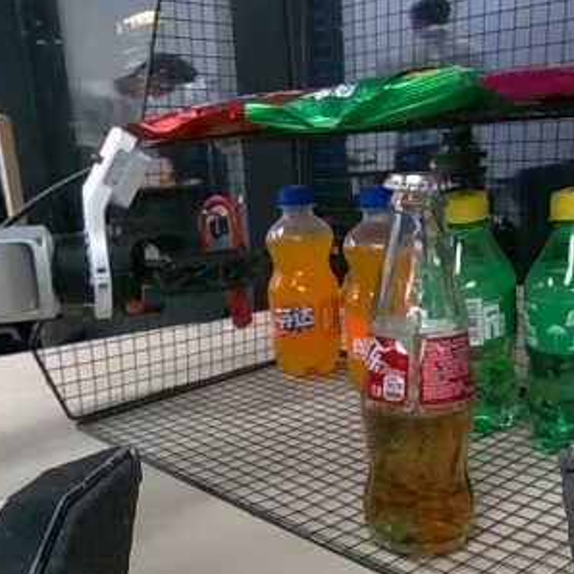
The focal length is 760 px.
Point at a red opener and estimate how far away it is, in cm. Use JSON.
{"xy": [216, 207], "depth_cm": 60.0}
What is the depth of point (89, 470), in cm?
8.9
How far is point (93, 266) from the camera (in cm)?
47.5
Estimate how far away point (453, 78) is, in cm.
34.6
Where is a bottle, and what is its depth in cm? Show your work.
Location: (418, 401)
Opposite edges: (417, 174), (417, 557)
Span in the image = 557 - 174 = 383 px
Real span ≈ 18.1 cm
Distance = focal length · real span / span in the image = 760 · 18.1 / 383 = 35.9 cm
